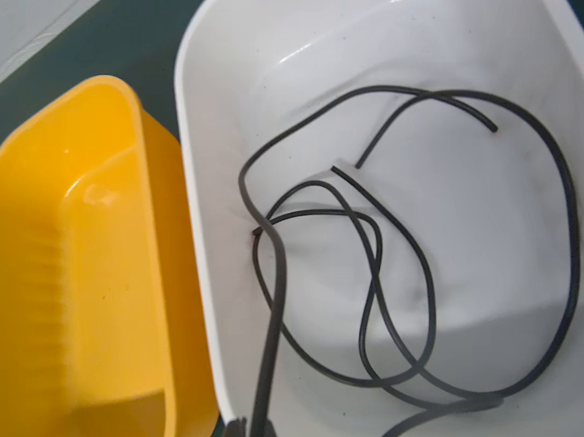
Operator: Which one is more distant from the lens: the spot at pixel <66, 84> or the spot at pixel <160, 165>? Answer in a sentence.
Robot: Seen from the camera, of the spot at pixel <66, 84> and the spot at pixel <160, 165> the further one is the spot at pixel <66, 84>.
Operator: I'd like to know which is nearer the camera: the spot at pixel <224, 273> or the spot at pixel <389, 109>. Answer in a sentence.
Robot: Between the spot at pixel <224, 273> and the spot at pixel <389, 109>, the lens is nearest to the spot at pixel <224, 273>.
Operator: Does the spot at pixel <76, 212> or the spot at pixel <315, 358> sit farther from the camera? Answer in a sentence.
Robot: Between the spot at pixel <76, 212> and the spot at pixel <315, 358>, the one lying at greater depth is the spot at pixel <76, 212>.
